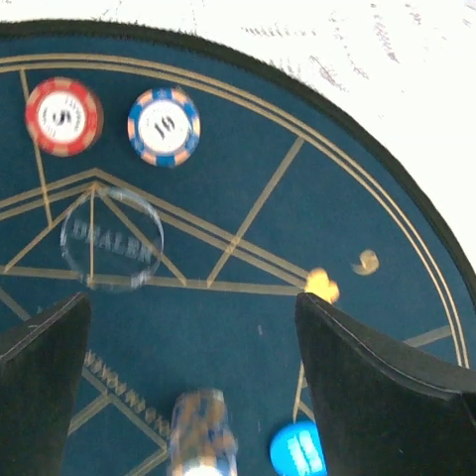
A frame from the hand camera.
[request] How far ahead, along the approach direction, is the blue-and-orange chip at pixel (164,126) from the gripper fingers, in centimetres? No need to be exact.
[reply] 12 cm
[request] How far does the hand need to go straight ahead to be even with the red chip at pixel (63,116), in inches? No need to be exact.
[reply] 5 in
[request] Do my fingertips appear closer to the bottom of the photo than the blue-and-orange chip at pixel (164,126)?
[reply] yes
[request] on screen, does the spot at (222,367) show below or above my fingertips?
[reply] below
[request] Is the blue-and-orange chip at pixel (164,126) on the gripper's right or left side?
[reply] left
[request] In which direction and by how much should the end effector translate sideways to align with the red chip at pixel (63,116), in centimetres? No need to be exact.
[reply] left: 7 cm
